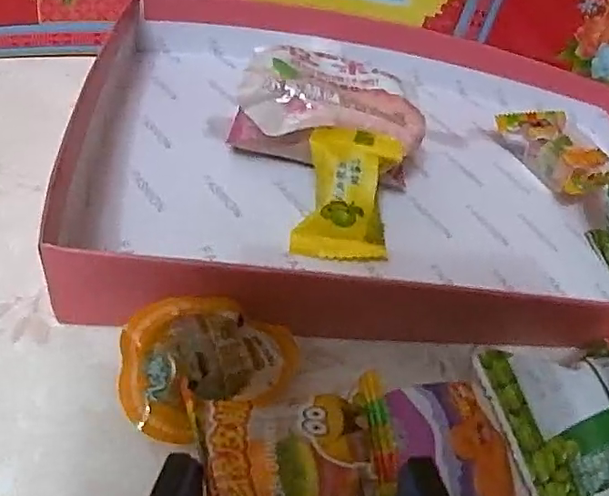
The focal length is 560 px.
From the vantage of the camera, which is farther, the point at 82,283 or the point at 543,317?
the point at 543,317

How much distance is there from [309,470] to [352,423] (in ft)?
0.052

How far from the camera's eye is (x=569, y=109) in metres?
0.308

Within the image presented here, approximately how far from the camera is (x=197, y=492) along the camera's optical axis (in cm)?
10.2

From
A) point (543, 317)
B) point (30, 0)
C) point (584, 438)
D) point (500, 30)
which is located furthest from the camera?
point (500, 30)

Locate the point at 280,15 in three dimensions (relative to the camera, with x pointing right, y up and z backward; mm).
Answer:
(-11, 117, -262)

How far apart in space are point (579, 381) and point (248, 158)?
145mm

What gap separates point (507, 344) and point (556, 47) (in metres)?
0.201

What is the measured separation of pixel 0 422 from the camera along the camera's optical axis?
0.127m

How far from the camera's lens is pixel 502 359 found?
149 millimetres

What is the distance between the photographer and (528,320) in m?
0.167

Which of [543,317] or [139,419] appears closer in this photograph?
[139,419]

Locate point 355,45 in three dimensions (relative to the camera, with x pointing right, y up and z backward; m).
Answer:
(0.026, 0.106, -0.276)

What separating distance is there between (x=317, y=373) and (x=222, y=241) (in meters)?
0.057

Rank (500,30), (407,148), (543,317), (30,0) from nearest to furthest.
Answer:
(543,317) < (407,148) < (30,0) < (500,30)

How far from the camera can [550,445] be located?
12.9 centimetres

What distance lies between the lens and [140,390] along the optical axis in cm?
13.1

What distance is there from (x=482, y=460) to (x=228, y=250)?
103 mm

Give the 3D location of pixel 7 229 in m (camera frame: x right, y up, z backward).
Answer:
(-0.102, 0.009, -0.173)

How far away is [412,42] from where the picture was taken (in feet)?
0.915

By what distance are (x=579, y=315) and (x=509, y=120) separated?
12.6 centimetres

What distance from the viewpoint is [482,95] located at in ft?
0.982

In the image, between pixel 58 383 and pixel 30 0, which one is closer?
pixel 58 383
